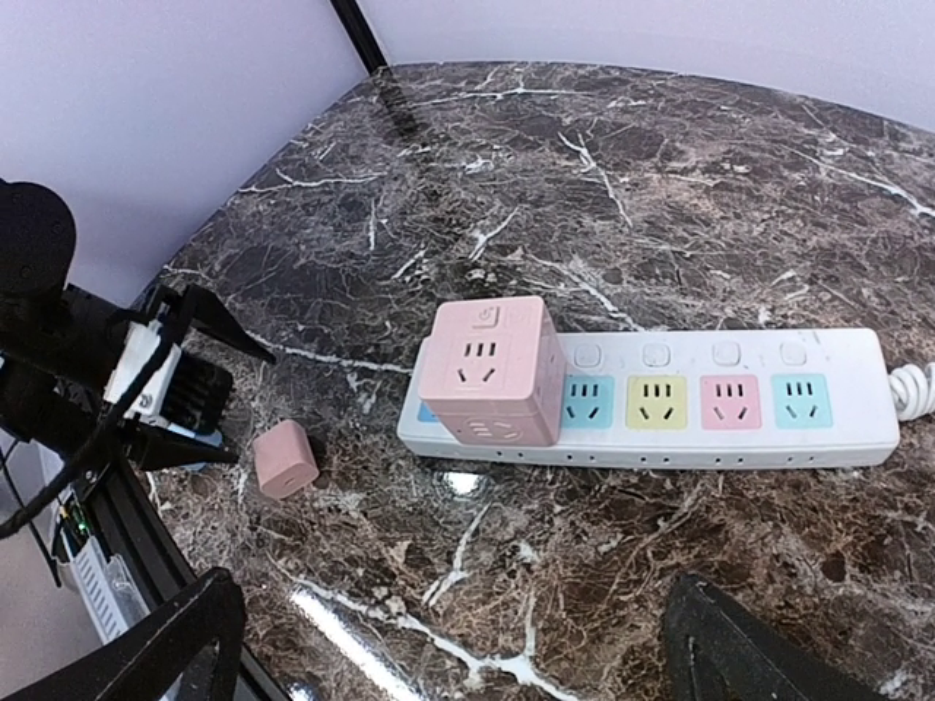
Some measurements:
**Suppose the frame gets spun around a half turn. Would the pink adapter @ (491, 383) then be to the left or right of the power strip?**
Right

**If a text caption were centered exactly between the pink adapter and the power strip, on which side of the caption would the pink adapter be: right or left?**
Left

